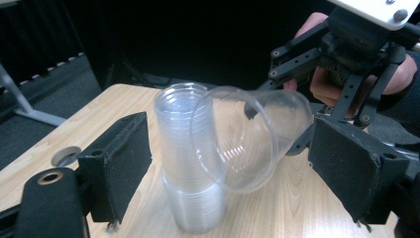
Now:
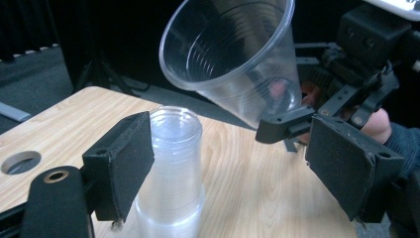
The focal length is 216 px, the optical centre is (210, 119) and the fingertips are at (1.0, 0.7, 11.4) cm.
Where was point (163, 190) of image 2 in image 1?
[185, 160]
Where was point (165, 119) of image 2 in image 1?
[176, 96]
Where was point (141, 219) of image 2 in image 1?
[170, 191]
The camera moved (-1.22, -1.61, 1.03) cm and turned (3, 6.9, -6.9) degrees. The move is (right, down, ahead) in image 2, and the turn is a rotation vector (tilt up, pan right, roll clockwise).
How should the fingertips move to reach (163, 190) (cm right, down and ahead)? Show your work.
Match in image 1: (185, 160)
Lens distortion: small
Without the rotation = (185, 160) rotated by (-3, -6.9, 6.9) degrees = (152, 168)
Parallax in y = 168 − 190 = -22 px
Pixels from centre = 168 − 119 = 49 px
Depth = (focal length × move down − pixels from centre × move ahead) / parallax = (216 × (-1.61) − 49 × 1.03) / (-22) = (-347.76 − 50.47) / (-22) = -398.23 / (-22) = 18.1 cm
Right of the camera = (x − centre x) × depth / focal length = (163 − 210) × 18.1 / 216 = -3.9 cm
Down from the camera = (y − centre y) × depth / focal length = (190 − 119) × 18.1 / 216 = 5.9 cm
From the fingertips = (right, down, depth) − fingertips = (-3.9, 5.9, 18.1) − (1.0, 0.7, 11.4) = (-4.9, 5.2, 6.7) cm
If I closed now, would that point be between the fingertips? no
